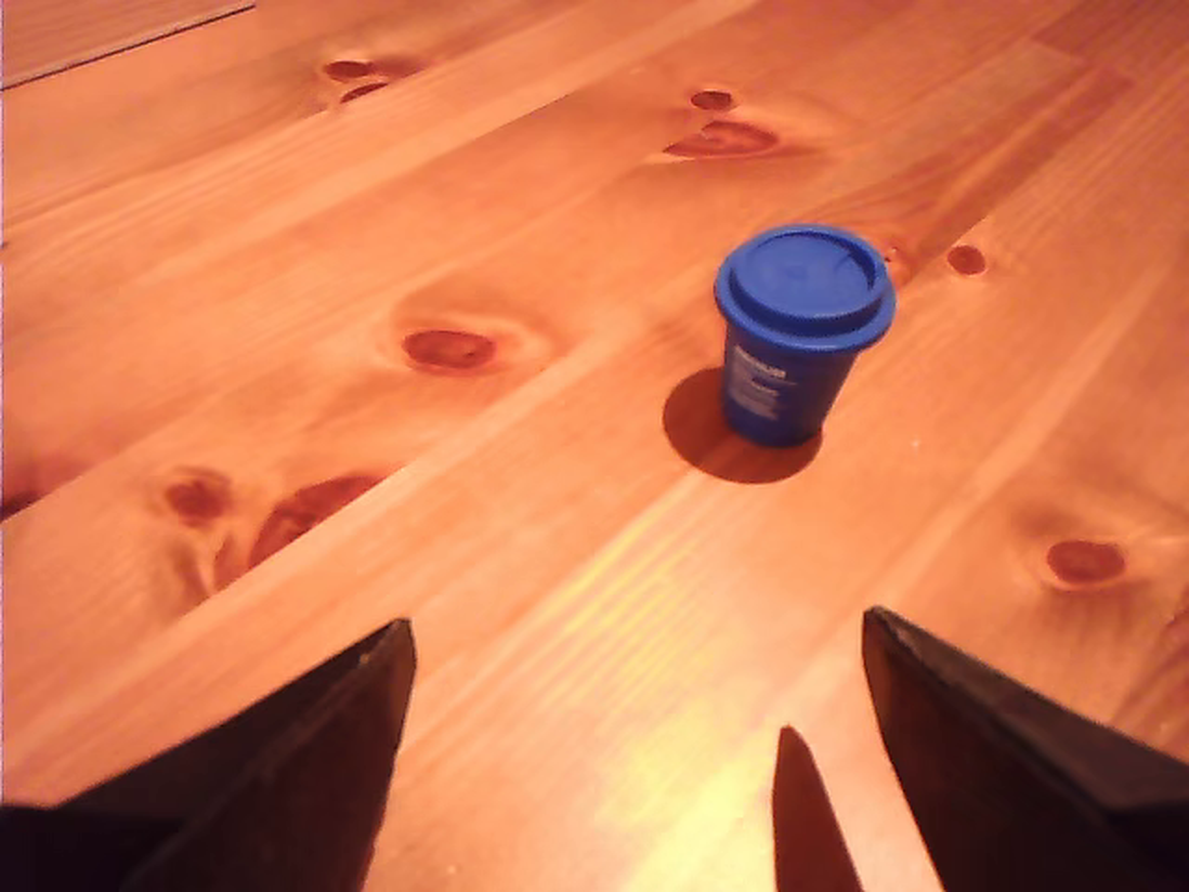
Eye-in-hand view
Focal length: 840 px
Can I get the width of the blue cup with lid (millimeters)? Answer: 29 millimetres
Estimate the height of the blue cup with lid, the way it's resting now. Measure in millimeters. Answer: 42 millimetres
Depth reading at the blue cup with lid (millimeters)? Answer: 163 millimetres
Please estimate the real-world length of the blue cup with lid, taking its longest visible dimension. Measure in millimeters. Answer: 47 millimetres
